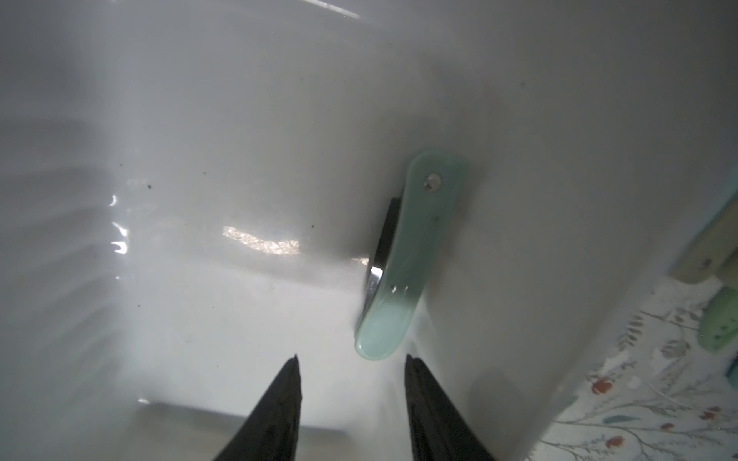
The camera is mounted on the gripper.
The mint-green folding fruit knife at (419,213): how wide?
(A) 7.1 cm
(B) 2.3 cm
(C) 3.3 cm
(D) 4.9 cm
(B)
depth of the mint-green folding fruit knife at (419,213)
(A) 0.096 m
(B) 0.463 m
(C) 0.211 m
(A)
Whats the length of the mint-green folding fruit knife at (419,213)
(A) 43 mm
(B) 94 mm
(B)
